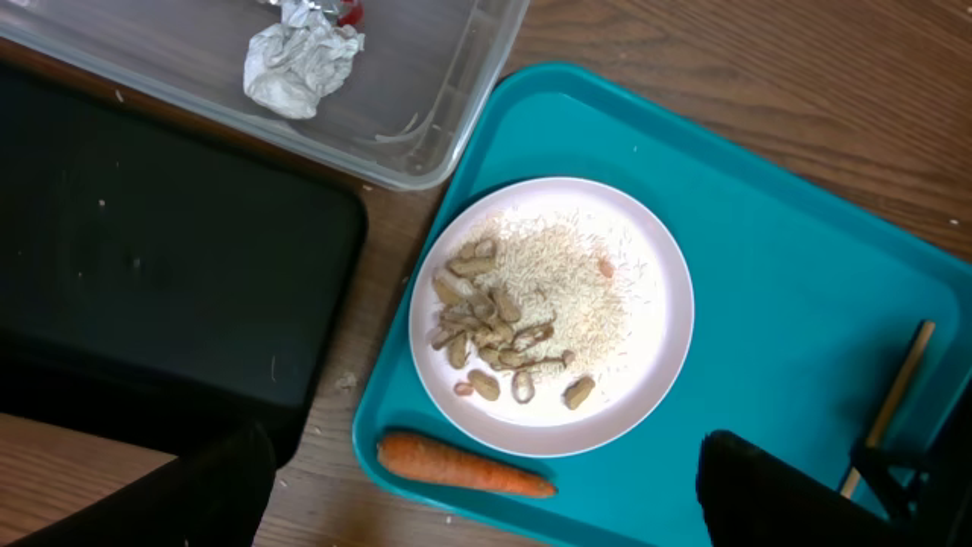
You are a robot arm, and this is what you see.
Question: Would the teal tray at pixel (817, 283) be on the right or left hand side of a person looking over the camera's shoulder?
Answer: right

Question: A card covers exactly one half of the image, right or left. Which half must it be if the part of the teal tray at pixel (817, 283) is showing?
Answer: left

